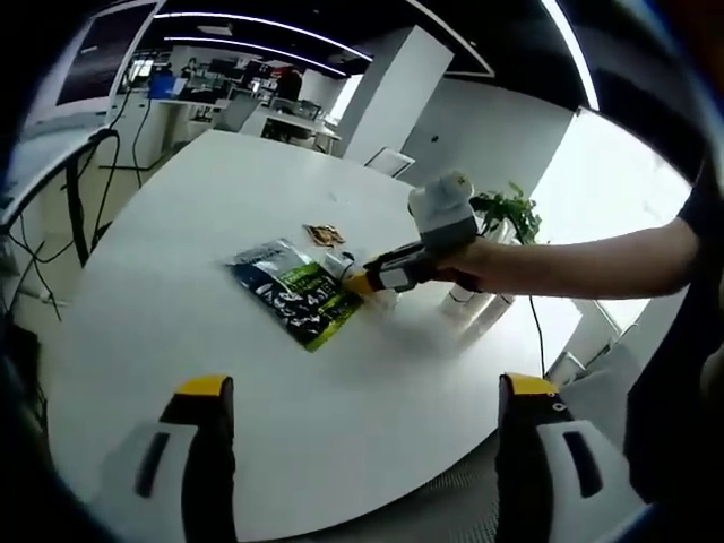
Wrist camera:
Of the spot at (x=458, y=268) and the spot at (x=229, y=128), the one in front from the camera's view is the spot at (x=458, y=268).
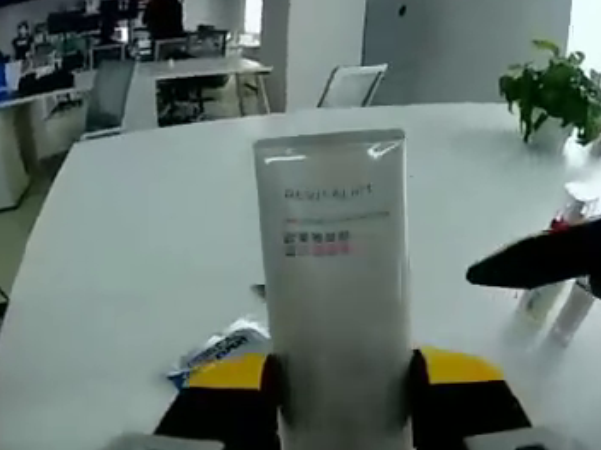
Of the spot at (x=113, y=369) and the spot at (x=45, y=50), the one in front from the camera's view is the spot at (x=113, y=369).
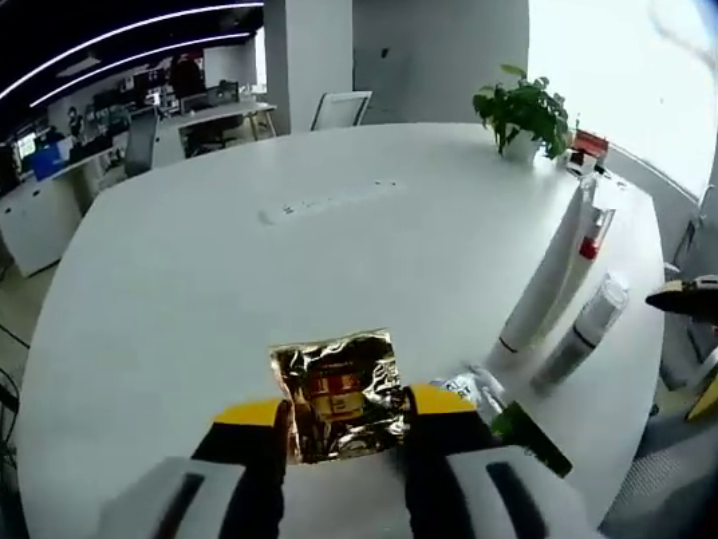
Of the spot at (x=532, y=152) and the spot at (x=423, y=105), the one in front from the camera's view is the spot at (x=532, y=152).
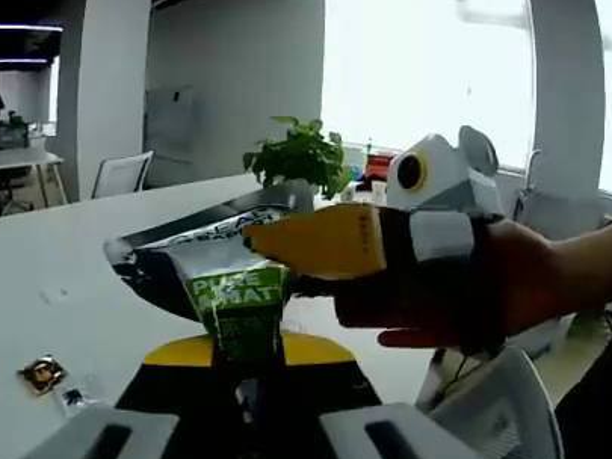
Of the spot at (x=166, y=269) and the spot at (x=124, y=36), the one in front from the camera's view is the spot at (x=166, y=269).
